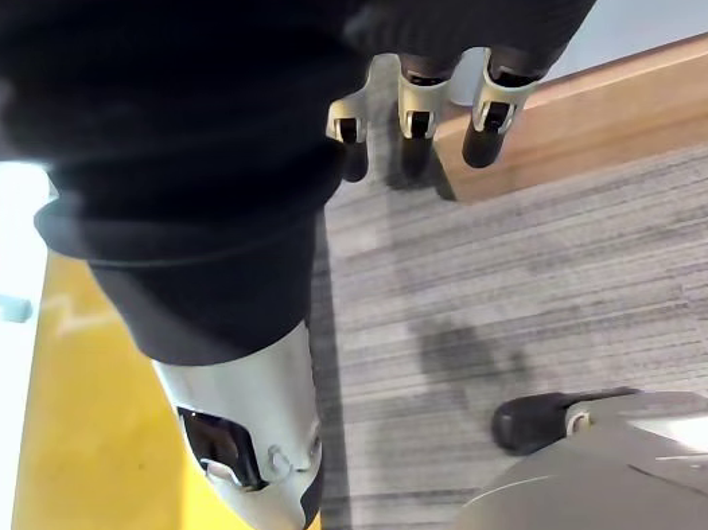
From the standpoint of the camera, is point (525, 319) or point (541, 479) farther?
point (525, 319)

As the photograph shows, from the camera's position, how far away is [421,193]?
2.161ft

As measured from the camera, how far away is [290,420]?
89 millimetres

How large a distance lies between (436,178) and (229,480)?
0.619 m

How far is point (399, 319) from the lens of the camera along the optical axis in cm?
62.1

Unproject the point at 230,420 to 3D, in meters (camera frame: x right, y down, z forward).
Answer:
(-0.024, 0.031, 0.082)

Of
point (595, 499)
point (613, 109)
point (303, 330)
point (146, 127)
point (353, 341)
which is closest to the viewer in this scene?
point (146, 127)

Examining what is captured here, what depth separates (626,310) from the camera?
521 mm

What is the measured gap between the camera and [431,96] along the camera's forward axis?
0.489 feet

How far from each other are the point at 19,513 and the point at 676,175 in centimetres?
97.8

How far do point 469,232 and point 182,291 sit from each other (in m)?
0.591

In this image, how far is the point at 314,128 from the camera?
6.2 cm

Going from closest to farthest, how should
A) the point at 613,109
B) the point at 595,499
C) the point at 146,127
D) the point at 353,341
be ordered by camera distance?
1. the point at 146,127
2. the point at 595,499
3. the point at 613,109
4. the point at 353,341

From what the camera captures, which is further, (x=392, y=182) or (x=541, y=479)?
(x=392, y=182)

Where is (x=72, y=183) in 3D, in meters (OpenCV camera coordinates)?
(-0.037, -0.011, 0.053)

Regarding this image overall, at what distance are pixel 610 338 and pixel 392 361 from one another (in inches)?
11.36

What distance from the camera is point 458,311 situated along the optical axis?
0.591 m

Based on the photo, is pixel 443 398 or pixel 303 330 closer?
pixel 303 330

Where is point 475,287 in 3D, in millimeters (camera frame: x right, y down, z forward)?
(179, 32, 593)

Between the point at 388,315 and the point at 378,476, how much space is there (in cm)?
22.8

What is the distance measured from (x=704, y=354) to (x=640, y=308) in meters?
0.082

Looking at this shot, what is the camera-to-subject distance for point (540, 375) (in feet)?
1.764

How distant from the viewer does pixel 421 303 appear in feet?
2.015
